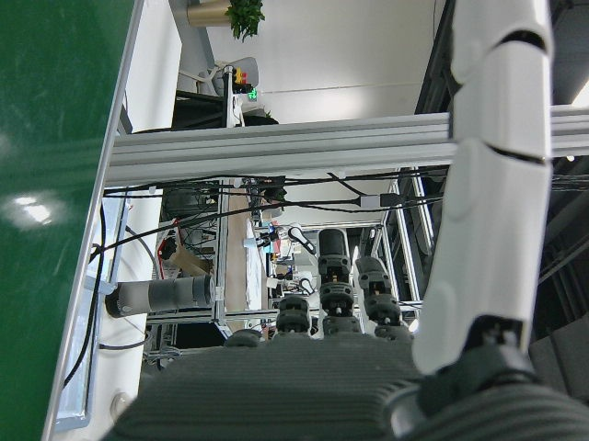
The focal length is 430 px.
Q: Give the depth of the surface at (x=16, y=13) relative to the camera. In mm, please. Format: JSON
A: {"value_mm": 244}
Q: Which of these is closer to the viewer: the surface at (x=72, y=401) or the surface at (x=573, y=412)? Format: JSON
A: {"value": "surface at (x=573, y=412)"}
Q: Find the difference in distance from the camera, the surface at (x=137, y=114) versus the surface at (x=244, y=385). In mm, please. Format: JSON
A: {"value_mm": 1112}
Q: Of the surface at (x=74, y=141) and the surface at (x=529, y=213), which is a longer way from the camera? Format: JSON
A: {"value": "surface at (x=74, y=141)"}
